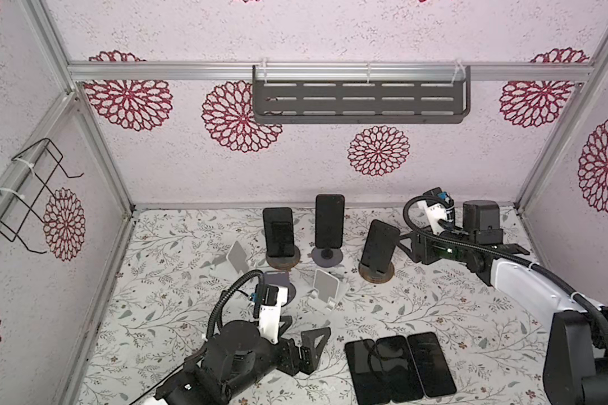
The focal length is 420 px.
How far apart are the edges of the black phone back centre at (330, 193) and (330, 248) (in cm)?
14.2
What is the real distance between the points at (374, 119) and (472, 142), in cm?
34.1
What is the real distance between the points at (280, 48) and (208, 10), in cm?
16.5
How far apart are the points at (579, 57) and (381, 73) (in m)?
0.450
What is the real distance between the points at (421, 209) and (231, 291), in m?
0.467
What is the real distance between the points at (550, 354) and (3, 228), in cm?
87.0
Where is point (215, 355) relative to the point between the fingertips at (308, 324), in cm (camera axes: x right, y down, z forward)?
-12.4, 0.2, -20.4
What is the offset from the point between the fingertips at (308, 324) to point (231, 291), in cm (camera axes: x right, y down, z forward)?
-10.3, -8.3, -20.8
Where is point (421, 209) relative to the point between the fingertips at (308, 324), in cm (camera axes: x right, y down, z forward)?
23.0, -21.7, 9.1
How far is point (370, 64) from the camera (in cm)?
94.2
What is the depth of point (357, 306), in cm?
102.2
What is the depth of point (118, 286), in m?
1.073
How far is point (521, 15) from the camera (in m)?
0.876
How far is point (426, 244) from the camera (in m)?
0.827
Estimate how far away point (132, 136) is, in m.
1.094
